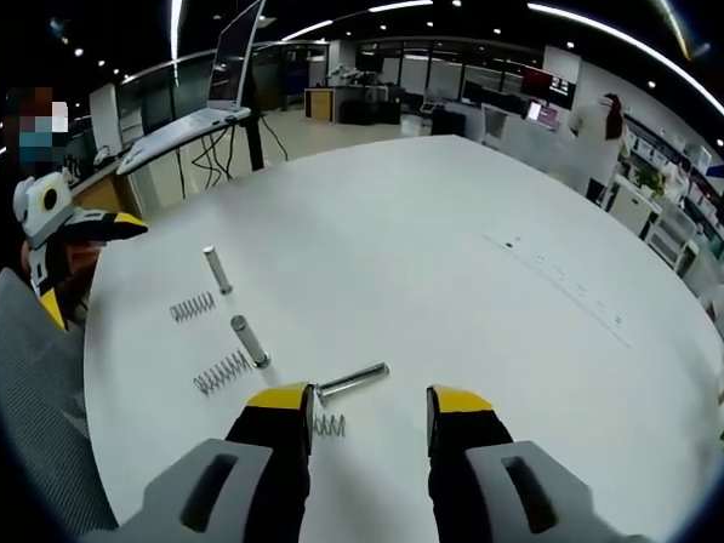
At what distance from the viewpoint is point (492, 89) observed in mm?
3960

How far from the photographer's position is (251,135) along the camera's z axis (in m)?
0.558

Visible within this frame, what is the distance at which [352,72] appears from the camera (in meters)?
4.000

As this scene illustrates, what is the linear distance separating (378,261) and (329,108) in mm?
5043

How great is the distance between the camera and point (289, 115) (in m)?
4.735

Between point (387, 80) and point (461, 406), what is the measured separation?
6294 mm

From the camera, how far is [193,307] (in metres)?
0.233

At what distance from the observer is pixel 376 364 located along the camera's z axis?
0.203 meters

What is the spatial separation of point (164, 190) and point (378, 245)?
320.7 cm

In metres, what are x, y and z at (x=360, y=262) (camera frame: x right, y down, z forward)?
(-0.001, -0.010, 0.295)

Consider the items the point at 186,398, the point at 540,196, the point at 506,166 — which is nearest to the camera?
the point at 186,398

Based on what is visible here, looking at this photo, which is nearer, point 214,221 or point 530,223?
point 214,221

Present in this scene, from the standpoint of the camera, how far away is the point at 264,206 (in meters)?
0.390

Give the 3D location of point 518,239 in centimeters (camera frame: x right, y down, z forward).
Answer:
(24.8, -5.2, 35.3)

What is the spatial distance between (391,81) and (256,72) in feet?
9.686

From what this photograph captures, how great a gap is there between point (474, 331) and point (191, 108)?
6.041 m

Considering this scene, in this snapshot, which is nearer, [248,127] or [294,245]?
[294,245]

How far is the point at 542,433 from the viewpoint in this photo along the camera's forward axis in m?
0.146

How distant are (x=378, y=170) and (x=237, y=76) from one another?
1.159ft

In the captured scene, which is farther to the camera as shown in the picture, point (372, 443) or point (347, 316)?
point (347, 316)

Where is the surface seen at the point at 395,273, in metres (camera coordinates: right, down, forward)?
(0.038, 0.002, 0.284)

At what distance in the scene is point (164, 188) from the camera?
2337mm

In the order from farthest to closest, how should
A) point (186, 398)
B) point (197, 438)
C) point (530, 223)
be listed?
point (530, 223), point (186, 398), point (197, 438)
